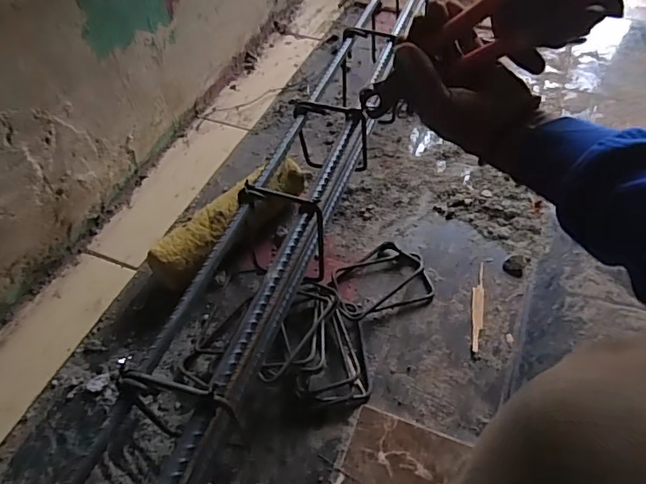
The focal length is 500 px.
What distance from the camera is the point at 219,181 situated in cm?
76.1

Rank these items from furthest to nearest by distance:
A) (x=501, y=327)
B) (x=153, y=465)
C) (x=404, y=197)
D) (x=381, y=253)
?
1. (x=404, y=197)
2. (x=381, y=253)
3. (x=501, y=327)
4. (x=153, y=465)

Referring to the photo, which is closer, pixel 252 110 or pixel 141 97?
pixel 141 97

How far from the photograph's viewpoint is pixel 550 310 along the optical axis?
59.9cm

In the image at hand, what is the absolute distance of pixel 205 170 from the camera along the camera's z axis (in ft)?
2.528

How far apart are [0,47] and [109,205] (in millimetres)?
258

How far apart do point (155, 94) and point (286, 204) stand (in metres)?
0.267

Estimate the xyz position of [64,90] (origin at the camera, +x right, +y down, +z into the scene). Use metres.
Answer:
(-0.300, -0.175, 0.582)

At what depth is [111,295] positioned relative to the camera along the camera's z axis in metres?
0.624

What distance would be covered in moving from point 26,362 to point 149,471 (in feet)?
0.660

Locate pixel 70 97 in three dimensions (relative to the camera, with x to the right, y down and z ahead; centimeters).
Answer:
(-29.8, -17.0, 59.3)

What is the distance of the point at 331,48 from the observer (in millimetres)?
990

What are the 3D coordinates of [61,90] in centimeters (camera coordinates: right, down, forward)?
(-30.1, -17.5, 57.8)

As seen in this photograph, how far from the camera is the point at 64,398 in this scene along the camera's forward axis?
540 mm

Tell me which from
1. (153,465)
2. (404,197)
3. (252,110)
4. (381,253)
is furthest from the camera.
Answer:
(252,110)

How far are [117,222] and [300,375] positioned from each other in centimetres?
35.5

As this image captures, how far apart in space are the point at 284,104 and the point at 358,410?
55.1 cm

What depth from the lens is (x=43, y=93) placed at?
55.7cm

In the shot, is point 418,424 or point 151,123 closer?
point 418,424

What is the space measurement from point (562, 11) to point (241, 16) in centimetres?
67.1

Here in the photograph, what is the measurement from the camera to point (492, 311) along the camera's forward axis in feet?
1.962

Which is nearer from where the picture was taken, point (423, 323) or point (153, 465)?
point (153, 465)

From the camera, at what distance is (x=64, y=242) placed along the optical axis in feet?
2.140
